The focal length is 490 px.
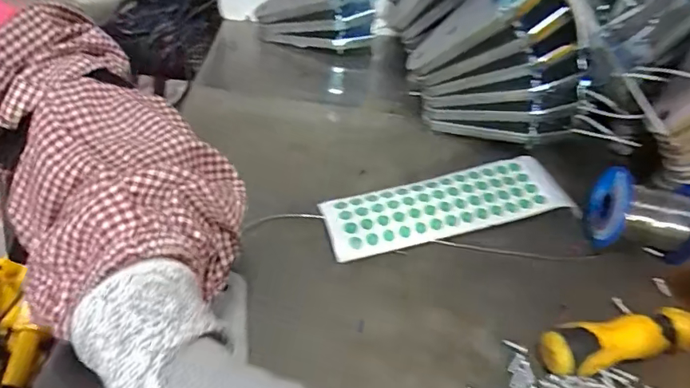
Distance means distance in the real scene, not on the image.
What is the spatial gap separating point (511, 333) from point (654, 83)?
25.1cm

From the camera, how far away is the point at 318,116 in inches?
18.60

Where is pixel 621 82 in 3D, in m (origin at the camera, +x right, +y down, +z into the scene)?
(0.239, -0.096, 0.422)

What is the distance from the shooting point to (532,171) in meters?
0.42

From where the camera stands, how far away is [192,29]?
2.013 ft

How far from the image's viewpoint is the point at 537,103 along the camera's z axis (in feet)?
1.43

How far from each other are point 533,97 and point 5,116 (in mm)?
386

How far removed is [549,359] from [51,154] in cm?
29.8

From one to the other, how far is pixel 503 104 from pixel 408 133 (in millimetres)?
91

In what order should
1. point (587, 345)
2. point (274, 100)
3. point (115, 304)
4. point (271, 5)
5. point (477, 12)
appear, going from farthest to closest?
point (271, 5) → point (274, 100) → point (477, 12) → point (587, 345) → point (115, 304)

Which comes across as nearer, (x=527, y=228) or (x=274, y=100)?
(x=527, y=228)

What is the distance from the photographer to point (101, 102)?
0.25 m

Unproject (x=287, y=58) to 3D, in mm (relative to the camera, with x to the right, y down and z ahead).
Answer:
(-69, -161, 583)

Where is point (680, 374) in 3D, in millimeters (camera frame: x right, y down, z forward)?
(220, 119, 322)

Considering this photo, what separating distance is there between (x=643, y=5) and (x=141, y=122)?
1.359 feet

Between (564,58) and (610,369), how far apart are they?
0.795 ft

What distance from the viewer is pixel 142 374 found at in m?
0.16

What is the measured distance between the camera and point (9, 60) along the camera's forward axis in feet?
0.82

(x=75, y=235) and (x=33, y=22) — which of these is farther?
(x=33, y=22)

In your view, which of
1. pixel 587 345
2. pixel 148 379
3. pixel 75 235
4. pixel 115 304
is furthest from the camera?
pixel 587 345

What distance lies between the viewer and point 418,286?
1.156 feet

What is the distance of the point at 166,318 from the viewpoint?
0.577 feet

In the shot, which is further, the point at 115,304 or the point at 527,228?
the point at 527,228
